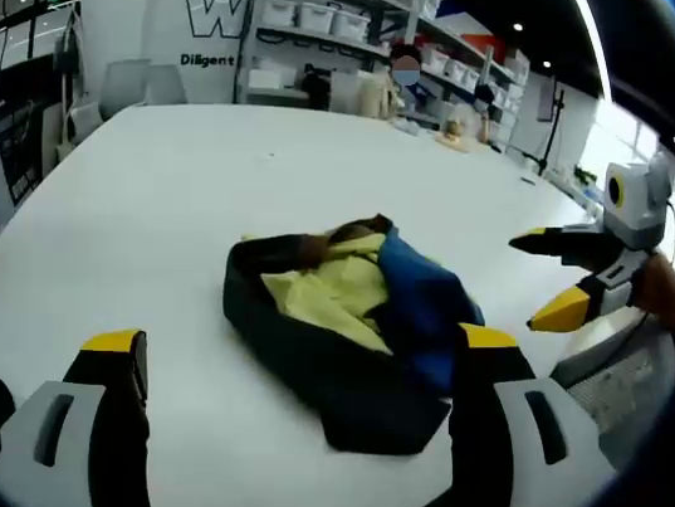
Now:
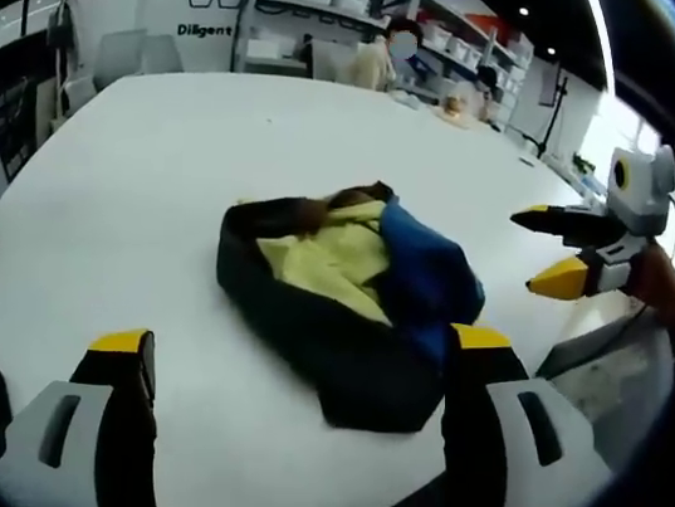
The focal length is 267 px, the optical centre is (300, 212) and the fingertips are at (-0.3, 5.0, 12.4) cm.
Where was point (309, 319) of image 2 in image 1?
[311, 350]
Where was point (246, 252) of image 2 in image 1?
[251, 287]
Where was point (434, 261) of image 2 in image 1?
[431, 291]
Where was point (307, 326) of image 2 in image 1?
[309, 357]
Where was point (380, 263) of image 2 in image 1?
[379, 295]
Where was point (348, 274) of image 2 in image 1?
[349, 307]
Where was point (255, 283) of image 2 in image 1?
[260, 317]
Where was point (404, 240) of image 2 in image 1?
[402, 272]
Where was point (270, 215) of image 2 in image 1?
[273, 251]
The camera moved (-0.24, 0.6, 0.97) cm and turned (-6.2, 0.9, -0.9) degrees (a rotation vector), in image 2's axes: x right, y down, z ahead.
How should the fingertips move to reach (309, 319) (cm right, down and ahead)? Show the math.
Same point in image 1: (311, 350)
Lens distortion: too large to triangulate
Depth by eye: about 16.2 cm
Right of the camera: about 0.6 cm
Down from the camera: about 6.9 cm
From the fingertips = (right, down, depth) - fingertips = (0.6, 6.9, 16.2) - (-0.3, 5.0, 12.4) = (0.9, 1.9, 3.8) cm
Between the fingers? no
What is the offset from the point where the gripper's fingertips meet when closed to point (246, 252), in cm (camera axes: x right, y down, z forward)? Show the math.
Same point in image 1: (251, 287)
Lens distortion: small
With the camera's turn undone = (251, 287) rotated by (6.2, -0.9, 0.9) degrees = (247, 256)
Shift in y = 256 - 252 = 4 px, too small to triangulate
Depth by eye: about 20.5 cm
Right of the camera = (x - centre x) * depth / focal length = (246 - 300) * 20.5 / 267 = -4.1 cm
Down from the camera = (y - centre y) * depth / focal length = (252 - 212) * 20.5 / 267 = 3.1 cm
From the fingertips = (right, down, depth) - fingertips = (-4.1, 3.1, 20.5) - (-0.3, 5.0, 12.4) = (-3.8, -1.9, 8.1) cm
Between the fingers? no
